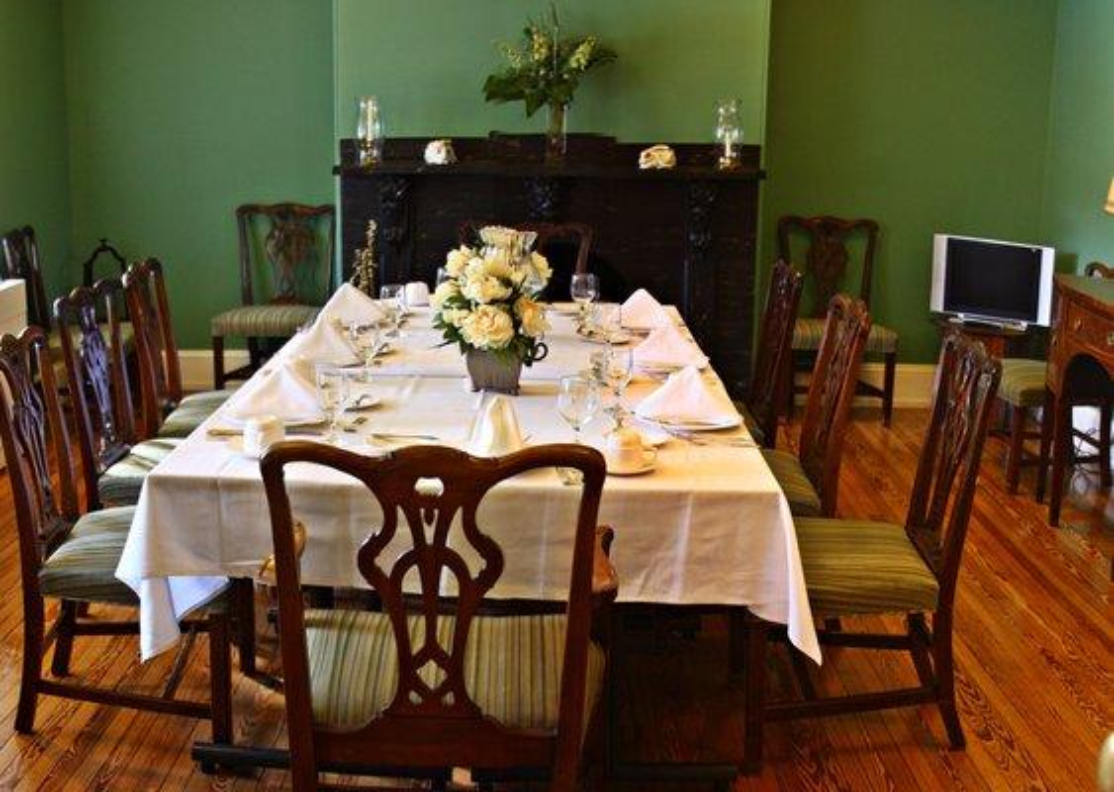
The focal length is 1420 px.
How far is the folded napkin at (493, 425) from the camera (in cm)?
307.1
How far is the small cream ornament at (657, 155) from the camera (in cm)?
620.7
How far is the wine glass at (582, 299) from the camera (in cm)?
442.6
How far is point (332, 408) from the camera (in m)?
3.259
